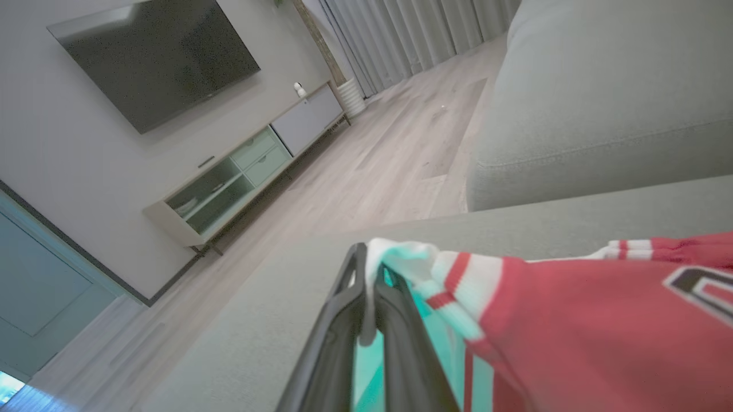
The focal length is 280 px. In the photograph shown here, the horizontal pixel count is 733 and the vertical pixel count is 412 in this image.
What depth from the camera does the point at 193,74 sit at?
6.866 feet

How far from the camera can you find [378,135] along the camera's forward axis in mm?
2222

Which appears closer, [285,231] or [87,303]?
[285,231]

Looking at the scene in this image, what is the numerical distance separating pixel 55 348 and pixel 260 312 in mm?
2805

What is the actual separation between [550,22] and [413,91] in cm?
211.1

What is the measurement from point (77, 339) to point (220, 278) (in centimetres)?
158.9

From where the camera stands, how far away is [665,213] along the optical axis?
212 mm

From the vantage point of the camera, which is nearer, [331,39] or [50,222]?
[50,222]

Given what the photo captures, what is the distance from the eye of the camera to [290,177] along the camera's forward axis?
102.37 inches

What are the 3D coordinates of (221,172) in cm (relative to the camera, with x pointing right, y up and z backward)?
(-106.5, 41.0, -205.0)

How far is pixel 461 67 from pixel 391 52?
127.6 centimetres

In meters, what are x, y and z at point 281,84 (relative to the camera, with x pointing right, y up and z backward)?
(-0.864, 1.449, -2.823)

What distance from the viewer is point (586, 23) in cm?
66.7

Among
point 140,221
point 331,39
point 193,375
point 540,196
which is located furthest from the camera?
point 331,39

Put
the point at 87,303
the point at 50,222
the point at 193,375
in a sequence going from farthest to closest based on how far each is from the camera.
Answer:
the point at 87,303
the point at 50,222
the point at 193,375

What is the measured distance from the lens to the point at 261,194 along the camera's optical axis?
2571 mm

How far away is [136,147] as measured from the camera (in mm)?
1826

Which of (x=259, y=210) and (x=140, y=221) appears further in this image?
(x=259, y=210)

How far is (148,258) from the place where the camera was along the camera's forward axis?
1.827 meters

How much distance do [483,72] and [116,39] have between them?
2.536 metres

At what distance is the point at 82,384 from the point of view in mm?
1455

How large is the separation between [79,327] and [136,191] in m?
1.252

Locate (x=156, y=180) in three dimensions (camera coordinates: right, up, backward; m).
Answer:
(-1.448, 0.330, -1.902)
